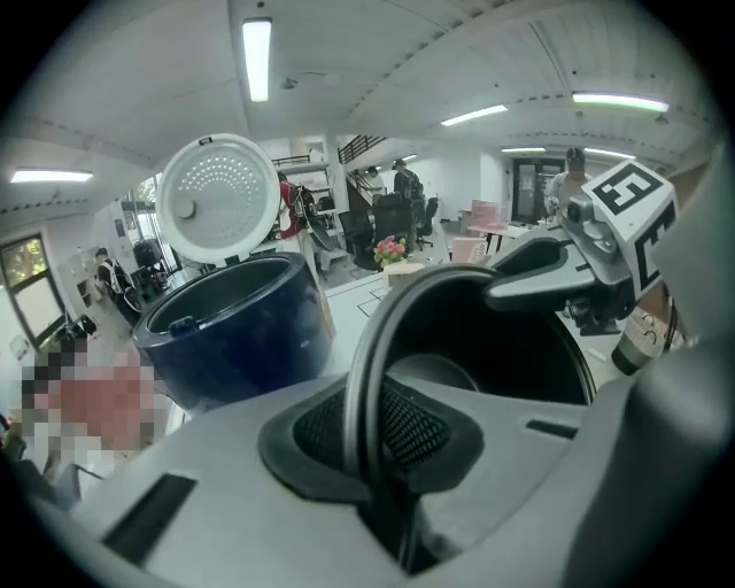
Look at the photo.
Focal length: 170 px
Nearer to camera: the spot at pixel x=493, y=309, or the spot at pixel x=358, y=378? spot at pixel x=358, y=378
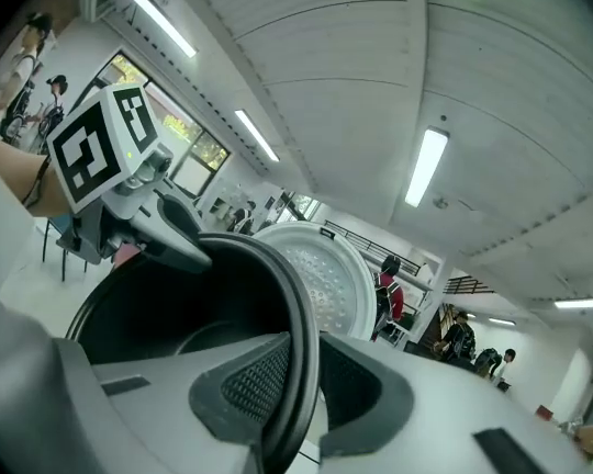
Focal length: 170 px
Nearer to camera: the spot at pixel x=407, y=328, or the spot at pixel x=328, y=200? spot at pixel x=407, y=328
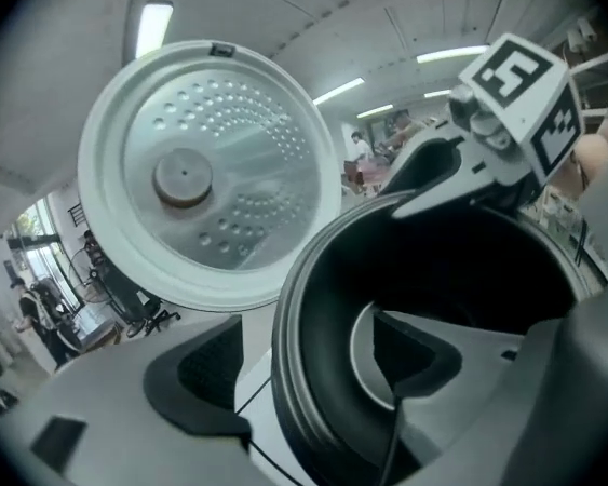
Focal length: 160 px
Nearer to camera: the spot at pixel x=241, y=296, or the spot at pixel x=176, y=232? spot at pixel x=176, y=232
